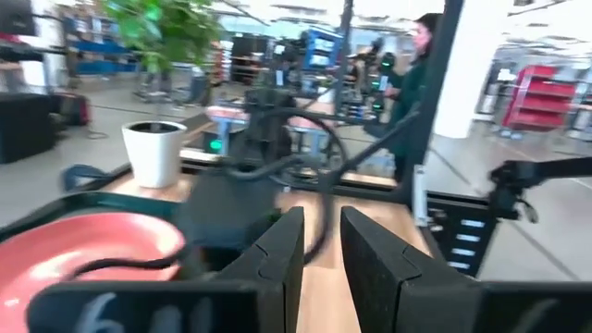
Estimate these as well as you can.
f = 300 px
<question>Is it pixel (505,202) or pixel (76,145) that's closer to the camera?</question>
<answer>pixel (505,202)</answer>
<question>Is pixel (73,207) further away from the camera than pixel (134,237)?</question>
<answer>yes</answer>
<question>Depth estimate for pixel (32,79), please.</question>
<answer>around 12 feet</answer>
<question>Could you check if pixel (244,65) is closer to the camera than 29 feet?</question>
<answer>yes</answer>
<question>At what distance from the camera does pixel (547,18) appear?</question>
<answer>around 15 feet</answer>
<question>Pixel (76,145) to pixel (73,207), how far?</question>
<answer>around 12 feet</answer>
